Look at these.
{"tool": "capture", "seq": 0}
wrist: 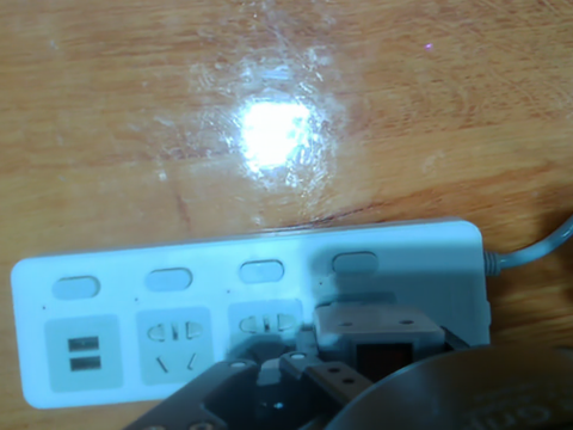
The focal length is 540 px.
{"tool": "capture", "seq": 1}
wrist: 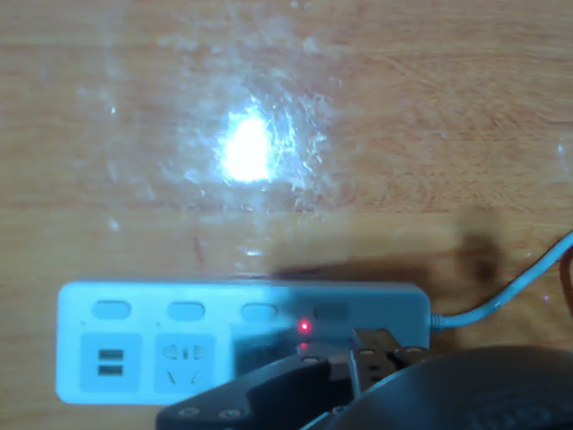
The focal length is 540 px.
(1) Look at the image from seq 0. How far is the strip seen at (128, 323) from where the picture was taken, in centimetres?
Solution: Approximately 24.5 cm
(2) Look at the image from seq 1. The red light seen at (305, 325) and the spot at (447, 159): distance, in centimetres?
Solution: Approximately 14.0 cm
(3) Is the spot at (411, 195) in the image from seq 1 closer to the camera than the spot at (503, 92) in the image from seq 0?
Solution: Nope
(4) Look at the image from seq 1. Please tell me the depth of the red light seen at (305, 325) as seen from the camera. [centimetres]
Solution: Approximately 31.3 cm
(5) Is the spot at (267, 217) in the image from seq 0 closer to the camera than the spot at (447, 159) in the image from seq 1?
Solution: Yep
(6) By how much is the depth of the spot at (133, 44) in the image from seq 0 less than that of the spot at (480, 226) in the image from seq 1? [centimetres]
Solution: 7.8 cm
